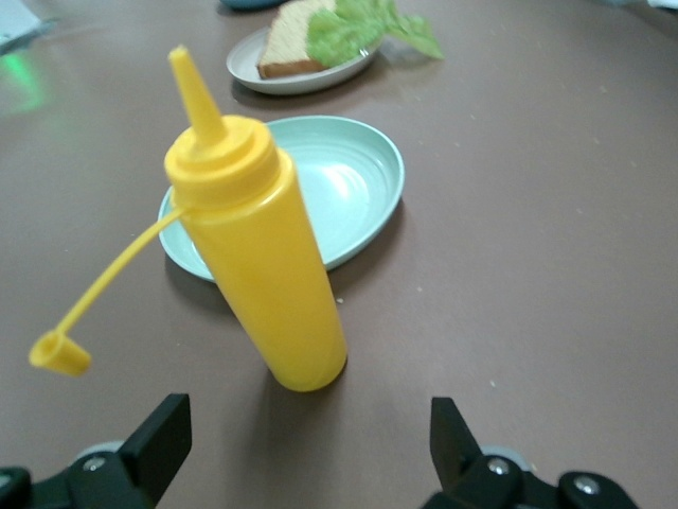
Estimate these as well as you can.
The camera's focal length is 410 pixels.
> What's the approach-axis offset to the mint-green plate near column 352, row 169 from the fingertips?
Estimated 20.7 cm.
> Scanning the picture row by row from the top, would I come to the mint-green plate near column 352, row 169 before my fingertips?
Yes.
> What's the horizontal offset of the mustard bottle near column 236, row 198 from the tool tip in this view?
Best guess: 2.3 cm left.
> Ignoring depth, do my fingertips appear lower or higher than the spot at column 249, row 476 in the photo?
The fingertips are higher in the photo.
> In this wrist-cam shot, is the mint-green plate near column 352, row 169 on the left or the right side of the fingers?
Going by the photo, right.
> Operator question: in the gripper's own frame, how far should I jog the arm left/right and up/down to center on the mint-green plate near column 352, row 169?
The gripper should go 2.2 cm right and 11.2 cm up.
